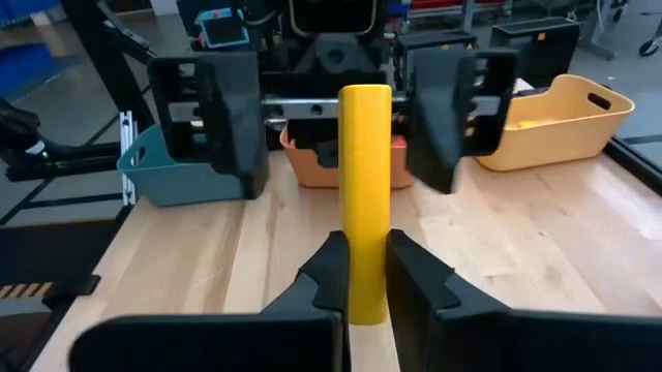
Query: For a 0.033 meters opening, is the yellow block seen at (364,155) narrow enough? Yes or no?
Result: Yes
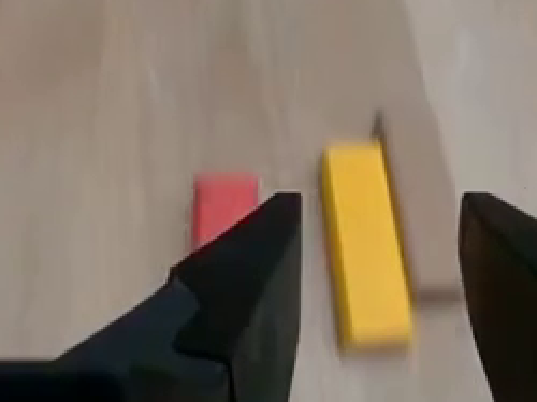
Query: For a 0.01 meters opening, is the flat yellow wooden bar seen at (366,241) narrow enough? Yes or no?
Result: No
